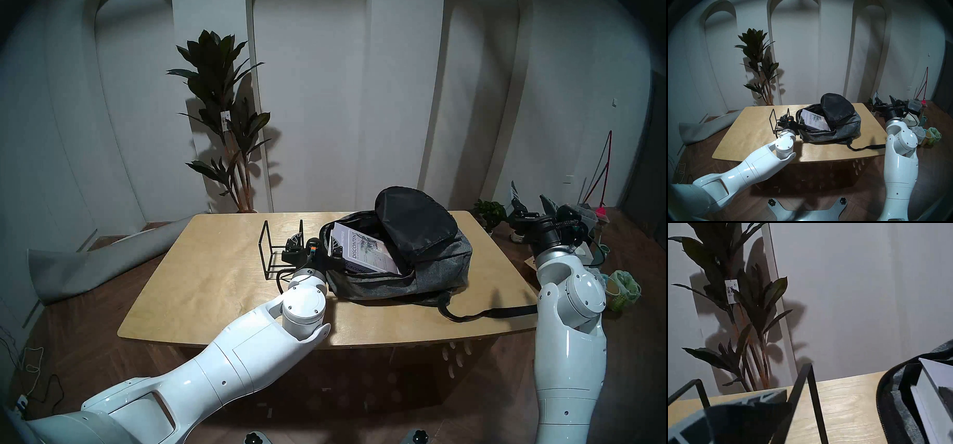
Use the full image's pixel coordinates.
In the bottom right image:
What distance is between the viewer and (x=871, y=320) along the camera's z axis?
1643 millimetres

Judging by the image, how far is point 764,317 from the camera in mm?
1427

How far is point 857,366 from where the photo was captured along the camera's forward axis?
172.5 cm

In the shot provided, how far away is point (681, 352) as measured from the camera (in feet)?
5.96

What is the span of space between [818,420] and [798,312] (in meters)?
1.48

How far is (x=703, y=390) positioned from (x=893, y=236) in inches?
58.32

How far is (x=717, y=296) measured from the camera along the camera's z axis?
4.569ft

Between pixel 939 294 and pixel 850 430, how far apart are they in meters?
1.35

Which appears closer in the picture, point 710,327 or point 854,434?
point 854,434

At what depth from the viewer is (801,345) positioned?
5.699ft

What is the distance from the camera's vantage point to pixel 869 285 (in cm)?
159.2

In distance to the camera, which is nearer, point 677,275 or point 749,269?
point 749,269

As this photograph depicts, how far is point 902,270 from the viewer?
138.0 centimetres

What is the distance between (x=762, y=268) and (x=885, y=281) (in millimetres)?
798

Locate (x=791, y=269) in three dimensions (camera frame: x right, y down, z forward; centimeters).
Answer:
(-13.4, -42.8, 163.2)

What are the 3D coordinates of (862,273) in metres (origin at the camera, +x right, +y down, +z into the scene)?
(0.337, -0.410, 1.580)

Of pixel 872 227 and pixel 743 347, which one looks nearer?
pixel 743 347
